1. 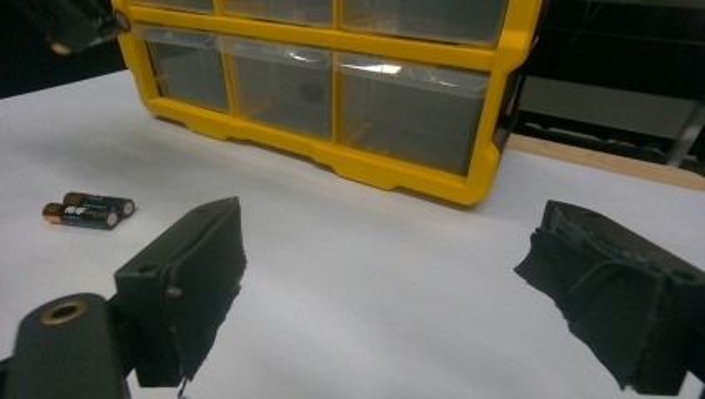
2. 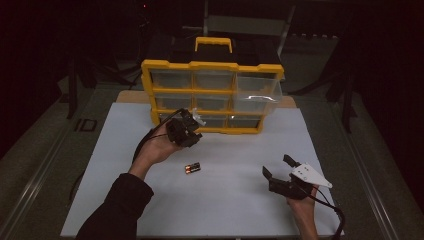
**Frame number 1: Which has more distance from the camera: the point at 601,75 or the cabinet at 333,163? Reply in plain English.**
The point at 601,75 is further away.

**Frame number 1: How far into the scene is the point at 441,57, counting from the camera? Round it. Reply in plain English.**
Its depth is about 24 centimetres.

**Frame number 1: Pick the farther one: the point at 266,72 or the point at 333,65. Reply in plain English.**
Probably the point at 266,72.

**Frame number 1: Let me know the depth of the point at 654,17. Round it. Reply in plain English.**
133 centimetres or so.

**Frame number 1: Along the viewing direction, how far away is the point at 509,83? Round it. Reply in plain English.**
It's roughly 25 centimetres from the lens.

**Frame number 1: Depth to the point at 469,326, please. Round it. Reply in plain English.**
20 centimetres, roughly.

